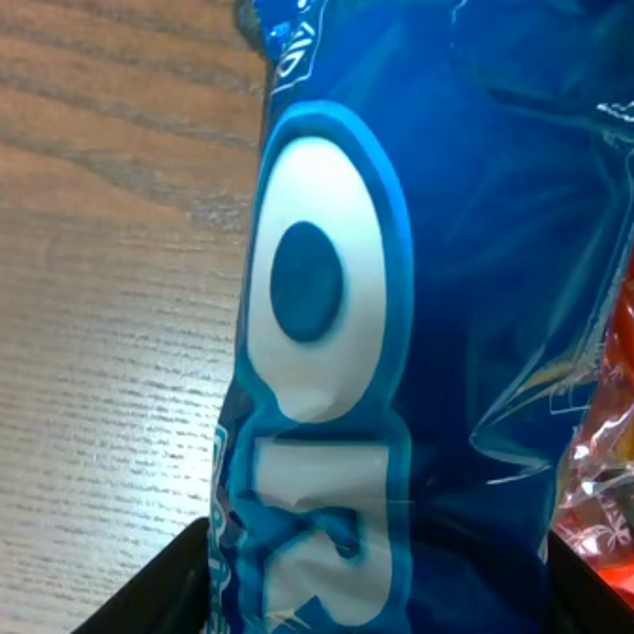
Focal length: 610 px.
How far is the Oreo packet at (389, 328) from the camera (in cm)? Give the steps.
Real size ≈ 4.0 cm
Edge pixels: (239, 315), (601, 348)
Apparent size = sqrt((601 - 239)^2 + (348 - 315)^2) = 364 px
Distance from the camera = focal length * real size / apparent size = 610 * 4.0 / 364 = 6.7 cm
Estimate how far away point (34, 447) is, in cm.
18.3
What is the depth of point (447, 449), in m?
0.063
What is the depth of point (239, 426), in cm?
7.1
